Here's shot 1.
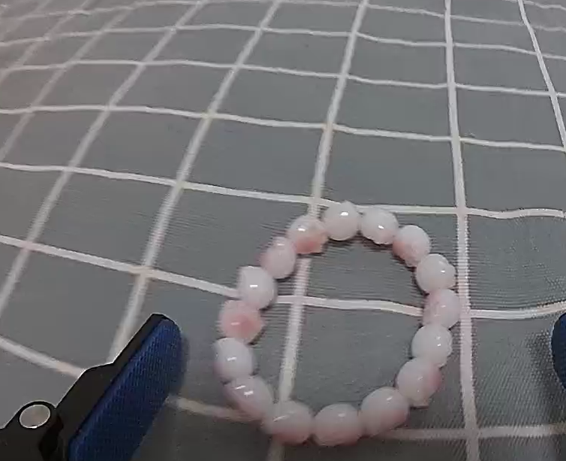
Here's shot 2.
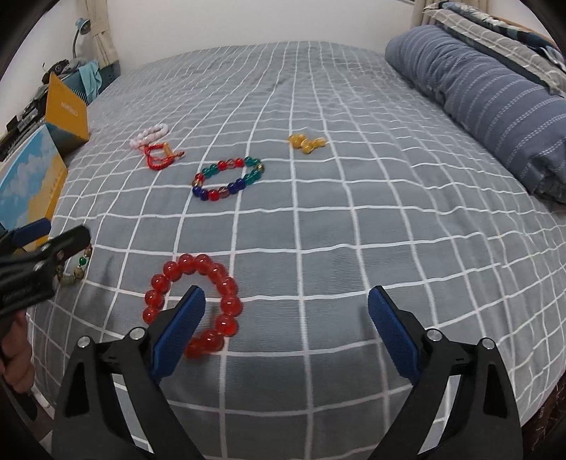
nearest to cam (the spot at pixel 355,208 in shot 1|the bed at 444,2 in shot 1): The spot at pixel 355,208 in shot 1
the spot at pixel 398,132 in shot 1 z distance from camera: 17.4cm
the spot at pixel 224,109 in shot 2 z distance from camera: 33.6cm
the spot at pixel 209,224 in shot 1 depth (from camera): 15.3cm
